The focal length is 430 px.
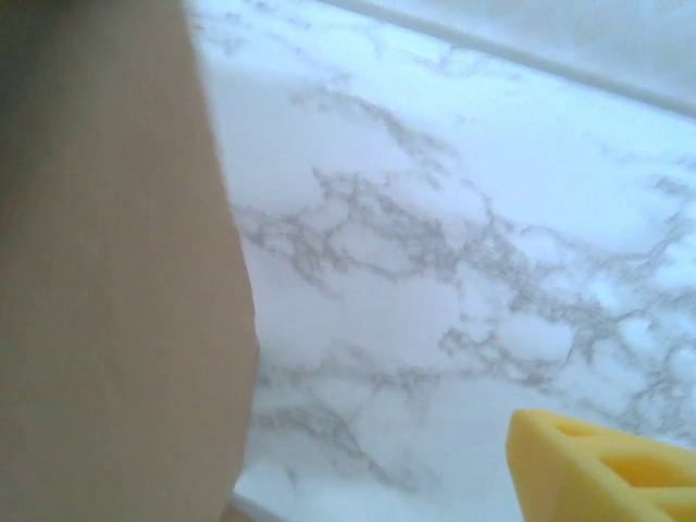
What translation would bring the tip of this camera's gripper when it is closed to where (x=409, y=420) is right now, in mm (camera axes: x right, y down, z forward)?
(24, 26, 78)

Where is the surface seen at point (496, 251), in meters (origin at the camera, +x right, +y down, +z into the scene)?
(0.074, -0.006, 0.213)

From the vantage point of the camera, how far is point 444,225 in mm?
214

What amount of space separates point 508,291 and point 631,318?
0.216 feet

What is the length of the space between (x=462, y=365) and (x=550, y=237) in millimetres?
90

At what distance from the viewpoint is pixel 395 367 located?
7.05 inches

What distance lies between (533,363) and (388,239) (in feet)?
0.282

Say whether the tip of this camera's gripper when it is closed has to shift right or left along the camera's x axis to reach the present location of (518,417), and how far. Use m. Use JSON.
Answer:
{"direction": "right", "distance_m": 0.035}

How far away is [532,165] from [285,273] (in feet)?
0.511

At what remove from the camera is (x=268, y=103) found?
227 millimetres

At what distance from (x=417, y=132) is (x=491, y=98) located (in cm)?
6.2

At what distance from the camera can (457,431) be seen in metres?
0.172

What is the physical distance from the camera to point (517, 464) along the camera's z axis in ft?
0.287

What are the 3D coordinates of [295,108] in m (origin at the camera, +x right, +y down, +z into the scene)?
(-0.028, -0.084, 0.229)

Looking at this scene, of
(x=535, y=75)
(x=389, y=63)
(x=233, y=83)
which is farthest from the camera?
(x=535, y=75)

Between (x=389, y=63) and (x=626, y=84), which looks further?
(x=626, y=84)

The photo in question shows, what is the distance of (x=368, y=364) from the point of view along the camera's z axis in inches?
6.98

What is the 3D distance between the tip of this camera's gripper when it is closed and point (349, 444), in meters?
0.077

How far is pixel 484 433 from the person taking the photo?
0.174m

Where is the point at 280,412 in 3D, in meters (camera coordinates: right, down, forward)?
(-0.026, 0.057, 0.163)

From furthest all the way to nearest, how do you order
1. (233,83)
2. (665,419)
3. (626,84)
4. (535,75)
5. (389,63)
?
(626,84)
(535,75)
(389,63)
(233,83)
(665,419)

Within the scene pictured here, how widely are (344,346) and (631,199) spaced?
7.61 inches

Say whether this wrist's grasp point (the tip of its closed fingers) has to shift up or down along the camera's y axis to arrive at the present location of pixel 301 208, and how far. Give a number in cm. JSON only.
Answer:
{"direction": "up", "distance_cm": 6.3}

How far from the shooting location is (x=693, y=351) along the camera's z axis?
0.687 ft

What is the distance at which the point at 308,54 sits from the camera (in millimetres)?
249

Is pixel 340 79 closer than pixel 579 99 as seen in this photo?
Yes

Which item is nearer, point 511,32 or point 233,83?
point 233,83
